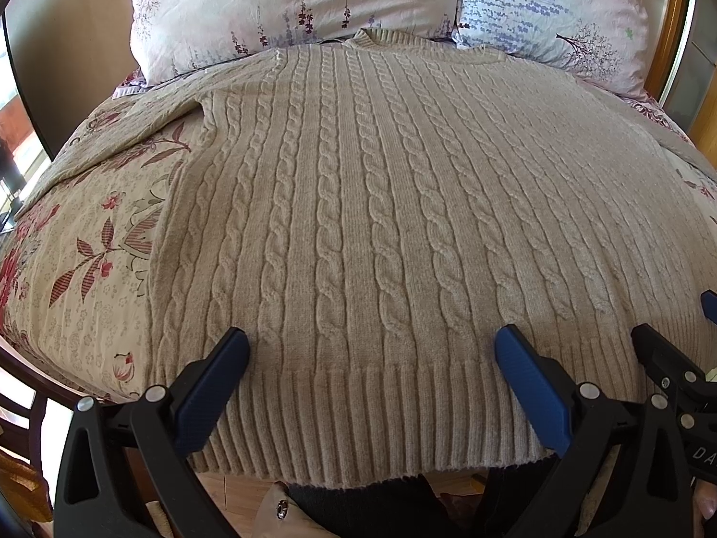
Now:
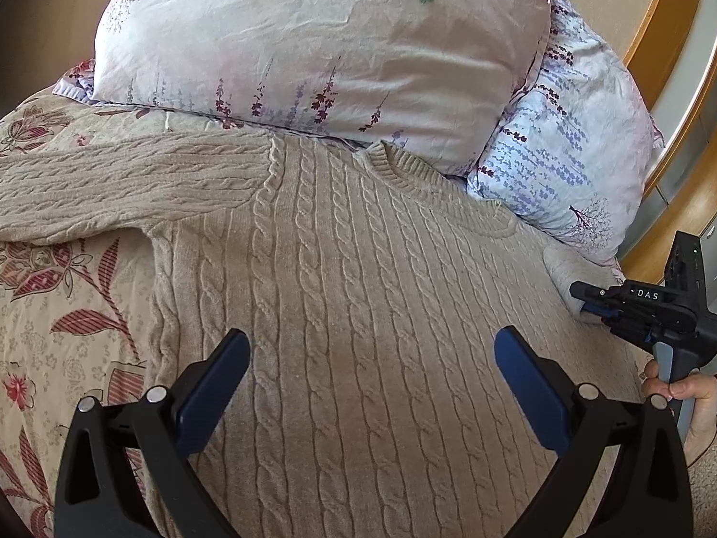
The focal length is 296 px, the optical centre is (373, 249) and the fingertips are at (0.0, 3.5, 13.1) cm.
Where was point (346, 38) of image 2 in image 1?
out of view
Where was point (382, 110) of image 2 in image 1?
[349, 7]
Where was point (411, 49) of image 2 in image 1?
out of view
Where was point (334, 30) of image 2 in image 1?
out of view
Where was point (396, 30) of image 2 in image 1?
out of view
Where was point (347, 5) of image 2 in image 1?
out of view
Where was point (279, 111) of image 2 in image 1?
[279, 36]
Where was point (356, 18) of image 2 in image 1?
out of view
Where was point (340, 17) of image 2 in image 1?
out of view
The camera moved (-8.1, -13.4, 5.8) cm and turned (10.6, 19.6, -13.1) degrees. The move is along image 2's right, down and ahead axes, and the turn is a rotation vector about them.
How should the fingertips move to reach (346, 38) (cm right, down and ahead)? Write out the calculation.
Same point in image 1: out of view, so can't triangulate
Estimated depth ≈ 21.1 cm
Right of the camera ≈ -2.3 cm
Down from the camera ≈ -18.5 cm
From the fingertips = (right, down, depth) - fingertips = (-2.3, -18.5, 21.1) - (0.0, 3.5, 13.1) = (-2.3, -22.0, 8.0) cm
Is that point where the fingertips would close? no
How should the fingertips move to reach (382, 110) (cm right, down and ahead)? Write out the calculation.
Same point in image 1: (349, 7)
Lens distortion: too large to triangulate
Estimated depth ≈ 27.8 cm
Right of the camera ≈ 0.9 cm
Down from the camera ≈ -14.1 cm
From the fingertips = (right, down, depth) - fingertips = (0.9, -14.1, 27.8) - (0.0, 3.5, 13.1) = (0.9, -17.6, 14.7) cm
Is that point where the fingertips would close? no
